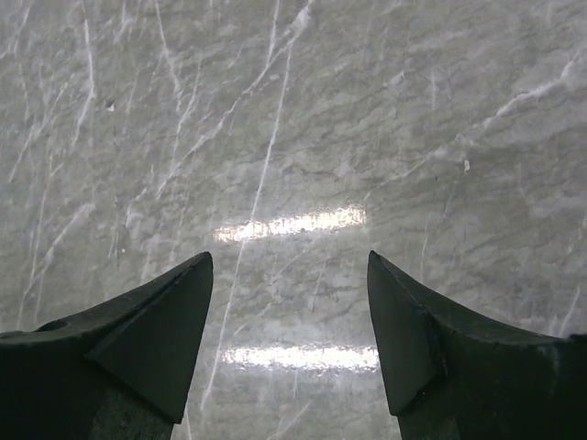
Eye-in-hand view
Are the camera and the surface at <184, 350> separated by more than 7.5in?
nope
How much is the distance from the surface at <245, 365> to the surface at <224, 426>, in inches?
2.3in
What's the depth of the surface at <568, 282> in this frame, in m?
0.218m
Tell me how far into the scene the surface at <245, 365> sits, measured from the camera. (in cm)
30.3cm
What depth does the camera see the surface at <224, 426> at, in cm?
30.6cm
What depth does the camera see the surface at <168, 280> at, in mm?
110mm
